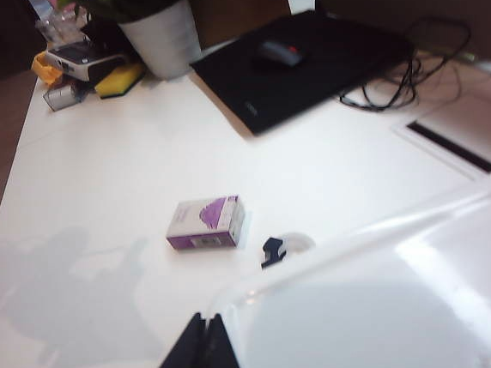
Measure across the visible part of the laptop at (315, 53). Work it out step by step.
Actual size ≈ 30.9 cm
Edge pixels: (214, 103), (371, 26)
Size in the image = sqrt((371 - 214)^2 + (103 - 26)^2) = 175 px
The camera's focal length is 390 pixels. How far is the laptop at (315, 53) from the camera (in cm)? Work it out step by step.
Distance = focal length * actual size / size in the image = 390 * 30.9 / 175 = 68.9 cm
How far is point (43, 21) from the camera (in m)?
1.201
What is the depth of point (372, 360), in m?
0.274
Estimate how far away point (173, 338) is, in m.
0.351
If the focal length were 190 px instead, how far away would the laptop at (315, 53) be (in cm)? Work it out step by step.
Distance = focal length * actual size / size in the image = 190 * 30.9 / 175 = 33.5 cm
